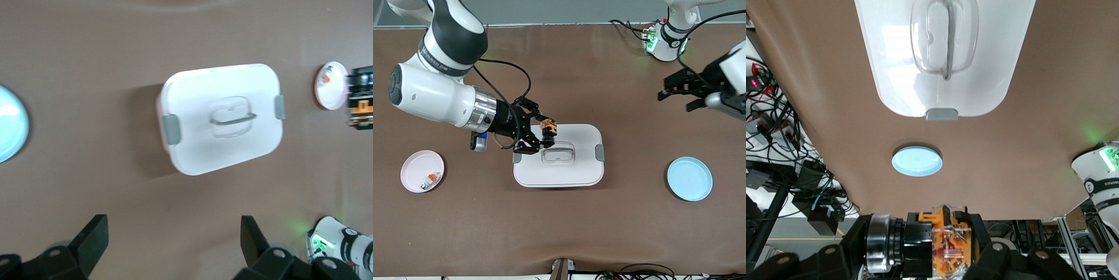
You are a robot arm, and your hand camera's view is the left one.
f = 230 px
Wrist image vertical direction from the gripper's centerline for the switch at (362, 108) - up
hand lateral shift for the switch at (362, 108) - right by 31 centimeters
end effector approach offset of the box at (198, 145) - 36 centimeters
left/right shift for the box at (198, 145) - right by 3 centimeters
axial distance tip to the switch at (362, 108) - 22 centimeters
